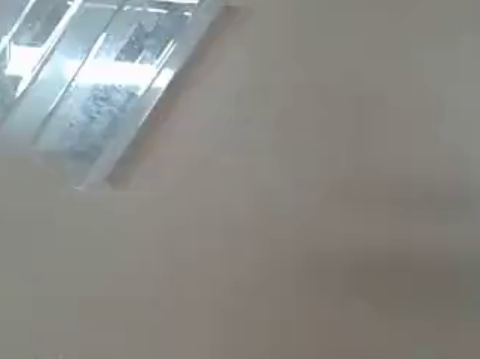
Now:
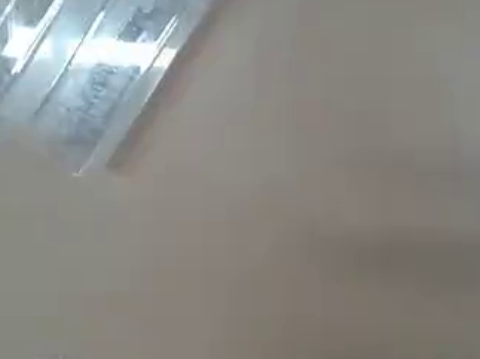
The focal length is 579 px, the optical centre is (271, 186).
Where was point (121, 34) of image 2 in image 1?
[122, 53]
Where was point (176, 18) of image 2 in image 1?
[175, 39]
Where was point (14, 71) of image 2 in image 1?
[19, 89]
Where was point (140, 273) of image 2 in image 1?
[138, 286]
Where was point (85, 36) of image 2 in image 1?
[88, 55]
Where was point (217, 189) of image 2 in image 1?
[214, 203]
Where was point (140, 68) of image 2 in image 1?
[140, 88]
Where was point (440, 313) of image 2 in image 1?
[432, 327]
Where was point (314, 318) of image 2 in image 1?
[308, 330]
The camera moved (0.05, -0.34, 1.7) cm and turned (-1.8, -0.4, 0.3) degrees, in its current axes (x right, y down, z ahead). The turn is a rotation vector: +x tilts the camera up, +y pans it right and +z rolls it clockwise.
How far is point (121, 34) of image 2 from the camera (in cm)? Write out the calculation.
In image 1: (122, 53)
Lens distortion: small
Without the rotation = (122, 53) rotated by (1.8, 0.4, -0.3) degrees = (124, 35)
Shift in x = 124 − 121 = 3 px, too small to triangulate
Estimated depth ≈ 57.6 cm
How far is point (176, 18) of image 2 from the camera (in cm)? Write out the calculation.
In image 1: (175, 39)
Lens distortion: small
Without the rotation = (175, 39) rotated by (1.8, 0.4, -0.3) degrees = (178, 20)
Shift in x = 178 − 176 = 2 px, too small to triangulate
Estimated depth ≈ 58.4 cm
